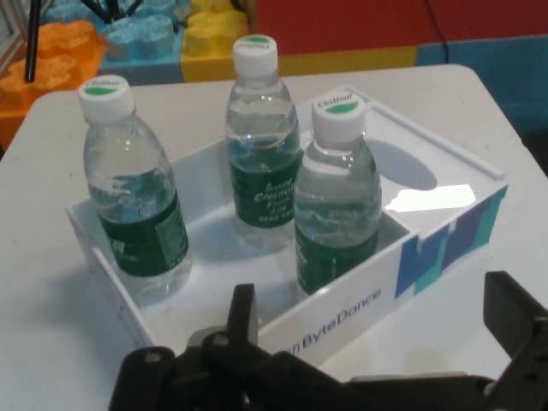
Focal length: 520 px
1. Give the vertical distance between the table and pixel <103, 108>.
18.1 centimeters.
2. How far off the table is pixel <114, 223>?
9.3 centimeters.
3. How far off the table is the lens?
34.7 centimeters.
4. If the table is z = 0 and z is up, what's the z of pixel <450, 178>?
7.3 centimeters.
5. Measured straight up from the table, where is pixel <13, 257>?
0.0 centimeters.
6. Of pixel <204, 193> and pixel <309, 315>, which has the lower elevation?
Pixel <204, 193>.
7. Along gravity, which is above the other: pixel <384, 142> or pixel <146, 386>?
Pixel <146, 386>.
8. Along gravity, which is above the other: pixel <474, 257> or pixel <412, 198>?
Pixel <412, 198>.
